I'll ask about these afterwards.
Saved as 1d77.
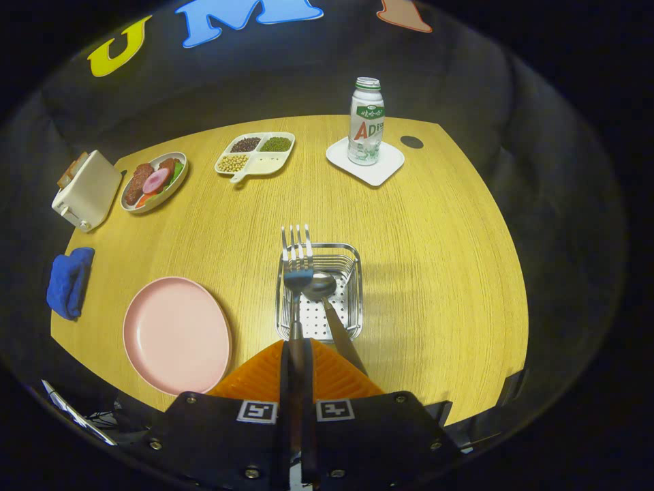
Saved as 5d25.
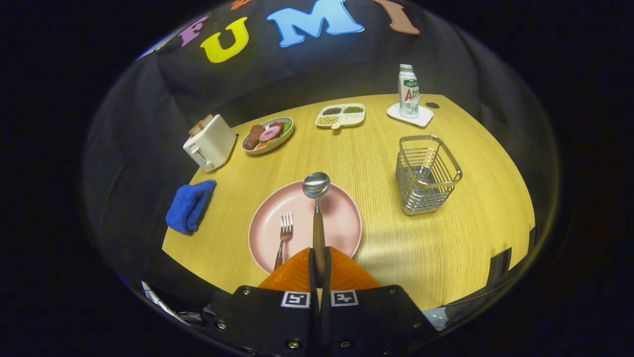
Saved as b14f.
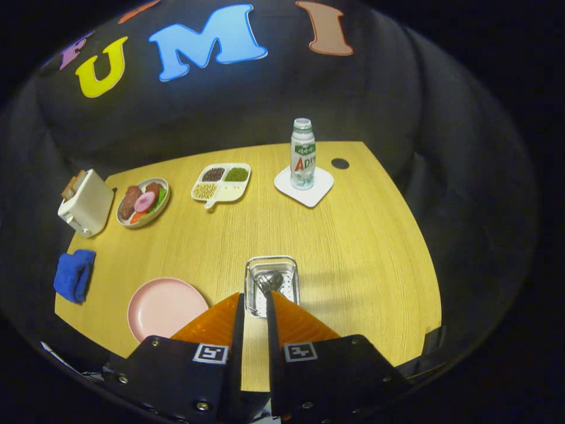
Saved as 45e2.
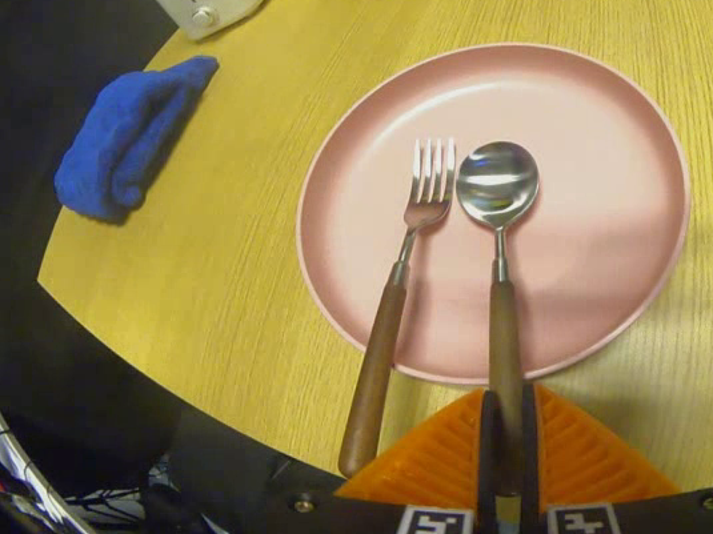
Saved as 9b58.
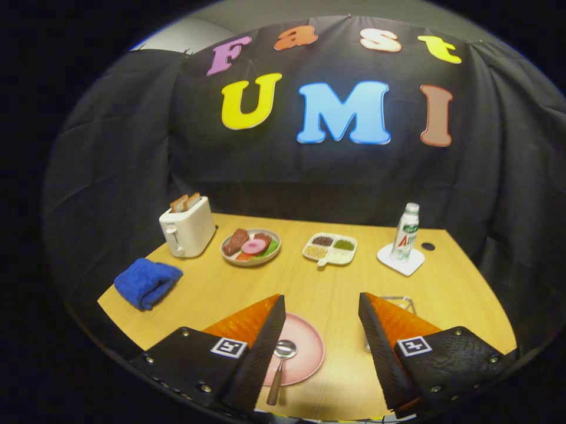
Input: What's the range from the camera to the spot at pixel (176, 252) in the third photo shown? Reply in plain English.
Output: Close to 382 millimetres.
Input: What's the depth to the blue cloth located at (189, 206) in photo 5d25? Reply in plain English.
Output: It's 326 millimetres away.
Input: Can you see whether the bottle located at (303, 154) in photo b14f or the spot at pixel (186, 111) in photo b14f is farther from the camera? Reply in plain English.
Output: The spot at pixel (186, 111) in photo b14f is further.
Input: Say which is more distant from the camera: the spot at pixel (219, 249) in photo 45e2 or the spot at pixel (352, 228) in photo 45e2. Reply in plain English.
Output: The spot at pixel (219, 249) in photo 45e2, by depth.
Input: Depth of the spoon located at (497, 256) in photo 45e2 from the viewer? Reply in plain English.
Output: It's 192 millimetres away.
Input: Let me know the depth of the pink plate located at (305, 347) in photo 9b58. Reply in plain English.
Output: About 255 millimetres from the camera.
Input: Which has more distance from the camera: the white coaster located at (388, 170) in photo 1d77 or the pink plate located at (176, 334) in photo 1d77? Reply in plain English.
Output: I think the white coaster.
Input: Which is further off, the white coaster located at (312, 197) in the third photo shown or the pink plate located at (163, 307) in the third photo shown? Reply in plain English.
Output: I think the white coaster.
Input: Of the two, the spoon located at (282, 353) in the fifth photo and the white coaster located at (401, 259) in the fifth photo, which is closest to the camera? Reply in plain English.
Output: The nearer one is the spoon.
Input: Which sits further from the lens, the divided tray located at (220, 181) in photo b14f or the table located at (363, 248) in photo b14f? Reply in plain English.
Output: The divided tray, it's more distant.
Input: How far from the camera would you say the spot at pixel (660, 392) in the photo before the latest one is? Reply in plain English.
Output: 152 millimetres, roughly.
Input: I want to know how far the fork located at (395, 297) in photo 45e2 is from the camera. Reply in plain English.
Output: Estimated at 199 millimetres.
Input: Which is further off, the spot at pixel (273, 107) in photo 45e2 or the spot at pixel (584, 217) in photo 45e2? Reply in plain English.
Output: The more distant is the spot at pixel (273, 107) in photo 45e2.
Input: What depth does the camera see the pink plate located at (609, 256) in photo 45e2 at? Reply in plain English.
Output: Roughly 175 millimetres.
